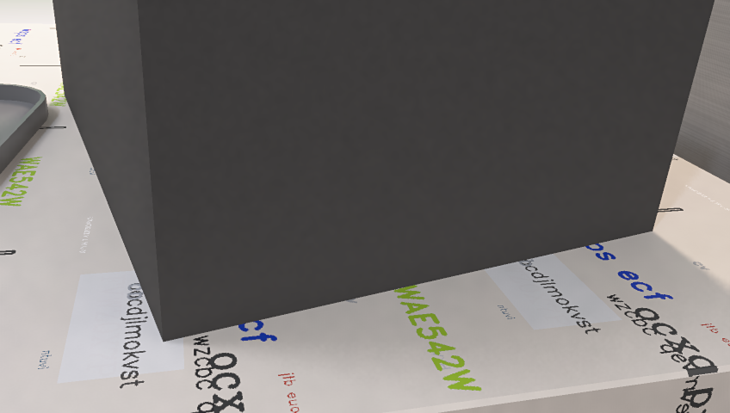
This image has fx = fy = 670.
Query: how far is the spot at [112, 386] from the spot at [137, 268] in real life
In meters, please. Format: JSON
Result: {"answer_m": 0.08}
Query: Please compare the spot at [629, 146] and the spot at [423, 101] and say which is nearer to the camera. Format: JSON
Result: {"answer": "spot at [423, 101]"}
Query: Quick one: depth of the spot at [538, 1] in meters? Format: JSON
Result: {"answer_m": 0.31}
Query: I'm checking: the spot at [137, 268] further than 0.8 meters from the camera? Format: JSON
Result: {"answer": false}
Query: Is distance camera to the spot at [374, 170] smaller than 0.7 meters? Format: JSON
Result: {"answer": true}
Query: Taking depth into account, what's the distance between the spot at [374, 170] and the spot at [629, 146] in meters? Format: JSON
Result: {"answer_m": 0.16}
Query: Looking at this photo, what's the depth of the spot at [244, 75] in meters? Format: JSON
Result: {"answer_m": 0.26}
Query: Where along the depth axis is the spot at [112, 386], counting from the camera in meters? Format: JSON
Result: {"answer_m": 0.26}
